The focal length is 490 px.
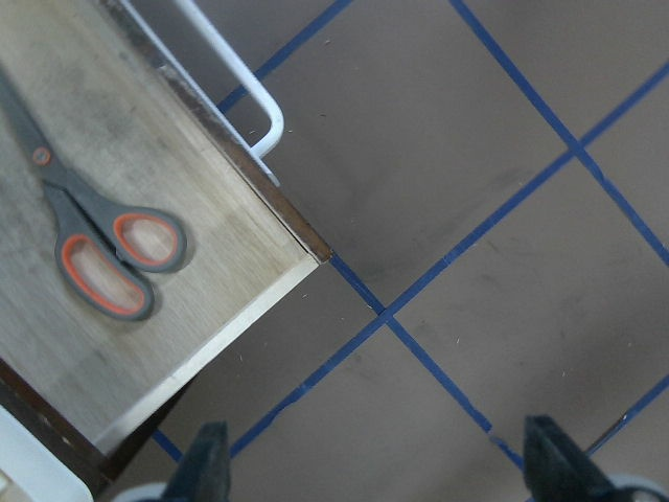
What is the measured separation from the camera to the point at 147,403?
285 mm

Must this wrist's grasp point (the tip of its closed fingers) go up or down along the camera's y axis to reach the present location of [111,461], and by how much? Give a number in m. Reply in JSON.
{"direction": "down", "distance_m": 0.056}

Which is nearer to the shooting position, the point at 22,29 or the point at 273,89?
the point at 22,29

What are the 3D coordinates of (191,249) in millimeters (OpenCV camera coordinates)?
(-98, -2, 330)

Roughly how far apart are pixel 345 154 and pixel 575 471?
367 millimetres

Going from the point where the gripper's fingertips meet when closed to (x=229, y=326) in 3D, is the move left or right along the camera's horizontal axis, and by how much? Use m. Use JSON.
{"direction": "left", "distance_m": 0.075}

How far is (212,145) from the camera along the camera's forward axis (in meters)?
0.278

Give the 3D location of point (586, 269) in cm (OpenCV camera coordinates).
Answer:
(24.0, 1.6, 46.4)

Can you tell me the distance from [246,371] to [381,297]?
146 millimetres

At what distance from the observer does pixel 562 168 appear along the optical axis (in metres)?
0.455

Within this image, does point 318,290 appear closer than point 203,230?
No

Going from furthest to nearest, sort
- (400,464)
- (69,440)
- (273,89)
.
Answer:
(400,464), (273,89), (69,440)

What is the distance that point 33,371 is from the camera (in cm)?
32.3

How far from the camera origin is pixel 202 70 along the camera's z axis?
0.439m

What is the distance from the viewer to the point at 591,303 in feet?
1.531

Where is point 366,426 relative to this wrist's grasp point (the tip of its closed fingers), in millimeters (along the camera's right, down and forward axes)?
(17, 110, 309)

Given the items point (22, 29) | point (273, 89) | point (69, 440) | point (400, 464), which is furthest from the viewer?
point (400, 464)

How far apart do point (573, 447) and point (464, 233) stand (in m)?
0.347

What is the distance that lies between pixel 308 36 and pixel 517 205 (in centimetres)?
24.8

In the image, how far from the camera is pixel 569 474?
11.6 cm

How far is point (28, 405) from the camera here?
0.816ft

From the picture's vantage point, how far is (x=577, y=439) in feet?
1.565

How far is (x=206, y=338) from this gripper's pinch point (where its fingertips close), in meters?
0.200

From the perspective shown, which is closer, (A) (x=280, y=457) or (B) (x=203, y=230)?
(B) (x=203, y=230)

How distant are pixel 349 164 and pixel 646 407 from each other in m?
0.377

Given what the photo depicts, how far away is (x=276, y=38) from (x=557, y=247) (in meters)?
0.326

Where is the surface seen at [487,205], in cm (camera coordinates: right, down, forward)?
(14.3, -4.5, 45.6)
